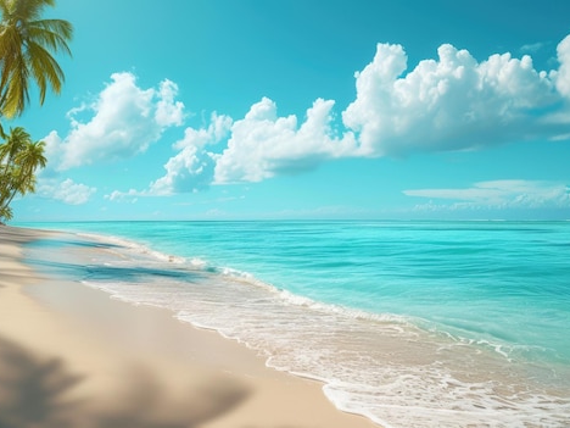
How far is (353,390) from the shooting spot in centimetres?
369

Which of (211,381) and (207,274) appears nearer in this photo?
(211,381)

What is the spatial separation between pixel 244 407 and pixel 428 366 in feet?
7.92

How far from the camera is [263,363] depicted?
430 centimetres

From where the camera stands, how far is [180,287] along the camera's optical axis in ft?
31.8

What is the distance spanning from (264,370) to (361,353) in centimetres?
143

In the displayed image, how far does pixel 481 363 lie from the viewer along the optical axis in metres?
4.85

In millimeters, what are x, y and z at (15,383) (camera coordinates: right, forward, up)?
(-1937, 3102, -1220)

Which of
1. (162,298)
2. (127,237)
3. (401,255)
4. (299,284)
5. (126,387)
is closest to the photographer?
(126,387)

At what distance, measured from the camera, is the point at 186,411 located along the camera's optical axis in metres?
3.00

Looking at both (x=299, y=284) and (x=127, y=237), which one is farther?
(x=127, y=237)

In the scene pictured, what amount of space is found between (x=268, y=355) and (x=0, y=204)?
206 feet

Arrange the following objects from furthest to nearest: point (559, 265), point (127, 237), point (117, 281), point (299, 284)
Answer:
point (127, 237) > point (559, 265) > point (299, 284) > point (117, 281)

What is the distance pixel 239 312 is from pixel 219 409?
13.2 ft

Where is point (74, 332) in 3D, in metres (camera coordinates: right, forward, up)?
(-2.29, 4.69, -1.30)

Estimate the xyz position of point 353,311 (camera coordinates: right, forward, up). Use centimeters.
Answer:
(133, 794, -187)

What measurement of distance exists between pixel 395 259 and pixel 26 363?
17.3 m

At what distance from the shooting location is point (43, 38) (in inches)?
793

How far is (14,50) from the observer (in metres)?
19.1

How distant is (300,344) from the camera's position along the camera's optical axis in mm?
5223

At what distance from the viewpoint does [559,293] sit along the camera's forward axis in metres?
10.6

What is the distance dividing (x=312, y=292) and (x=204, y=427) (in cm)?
787

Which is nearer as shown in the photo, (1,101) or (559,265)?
(559,265)
